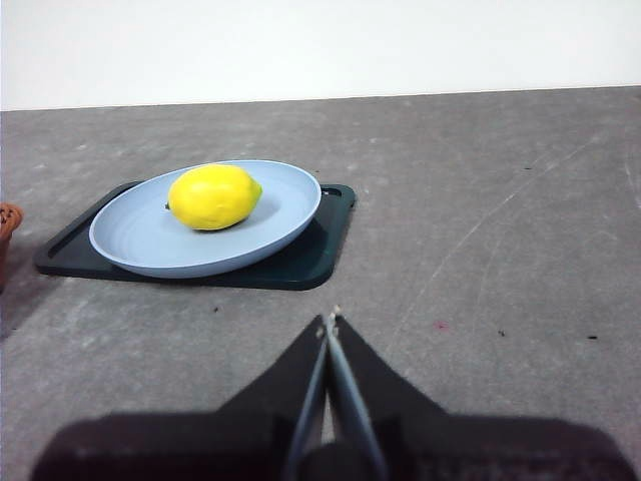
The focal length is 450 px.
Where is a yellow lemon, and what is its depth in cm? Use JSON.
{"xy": [212, 195], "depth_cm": 38.5}
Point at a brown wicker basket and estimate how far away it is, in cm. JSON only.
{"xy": [12, 214], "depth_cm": 35.9}
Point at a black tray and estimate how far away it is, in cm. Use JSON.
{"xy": [298, 268], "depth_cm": 36.2}
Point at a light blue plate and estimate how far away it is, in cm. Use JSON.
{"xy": [141, 237], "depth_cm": 41.4}
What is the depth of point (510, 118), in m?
0.619
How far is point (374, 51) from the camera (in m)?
0.732
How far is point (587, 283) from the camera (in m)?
0.325
